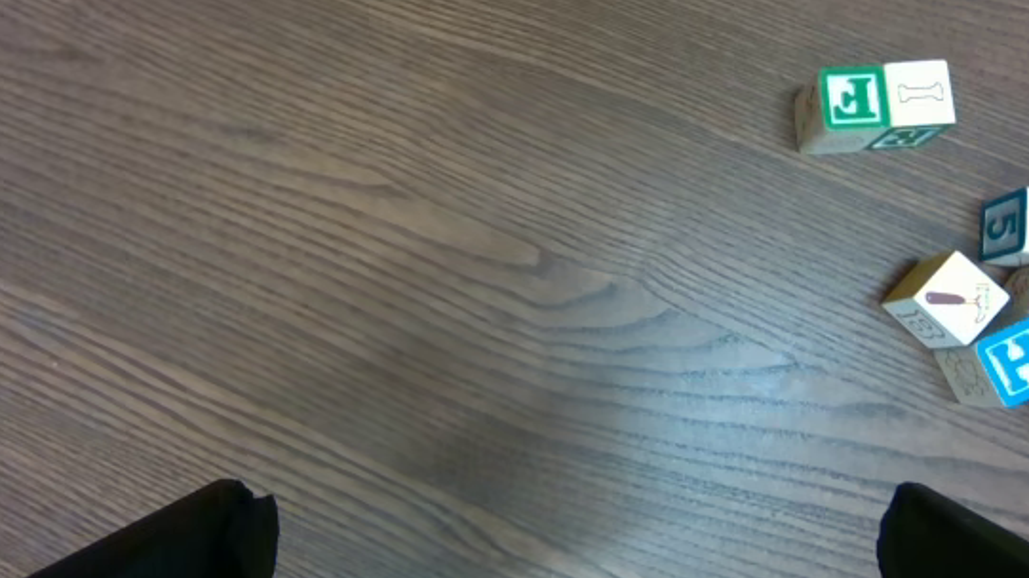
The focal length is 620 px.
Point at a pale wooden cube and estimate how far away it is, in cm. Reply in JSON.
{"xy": [946, 299], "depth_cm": 26.5}
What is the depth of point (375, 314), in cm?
29.7
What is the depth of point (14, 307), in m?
0.300
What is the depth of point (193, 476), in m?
0.288
